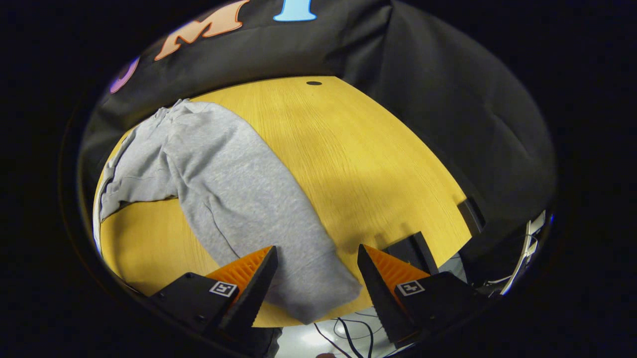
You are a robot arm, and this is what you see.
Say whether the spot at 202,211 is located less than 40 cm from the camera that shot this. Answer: Yes
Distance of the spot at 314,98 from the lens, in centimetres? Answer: It's about 38.2 cm away.
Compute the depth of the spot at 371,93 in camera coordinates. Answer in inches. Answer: Close to 26.8 in.
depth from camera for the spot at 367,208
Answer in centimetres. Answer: About 19.8 cm.
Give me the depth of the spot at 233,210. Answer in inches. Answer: Approximately 6.9 in.
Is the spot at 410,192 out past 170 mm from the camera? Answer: Yes
